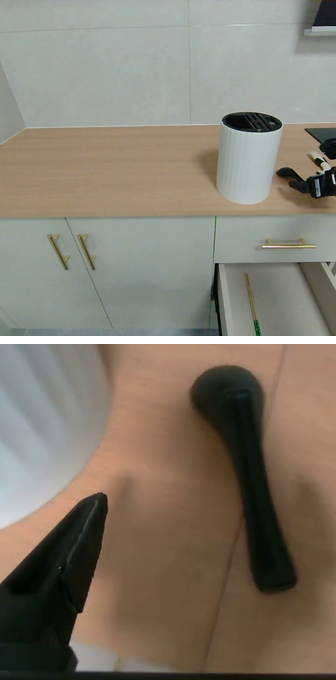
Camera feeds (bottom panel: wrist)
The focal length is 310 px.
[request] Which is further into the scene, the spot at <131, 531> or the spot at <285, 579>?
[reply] The spot at <131, 531>.
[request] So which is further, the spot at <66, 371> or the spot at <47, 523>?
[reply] The spot at <47, 523>.
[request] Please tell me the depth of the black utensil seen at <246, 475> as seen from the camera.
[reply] About 17.0 centimetres.
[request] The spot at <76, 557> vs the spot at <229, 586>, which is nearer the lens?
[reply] The spot at <76, 557>.
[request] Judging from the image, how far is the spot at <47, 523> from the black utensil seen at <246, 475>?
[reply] About 12.2 centimetres.
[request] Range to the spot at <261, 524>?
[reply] About 16.1 centimetres.
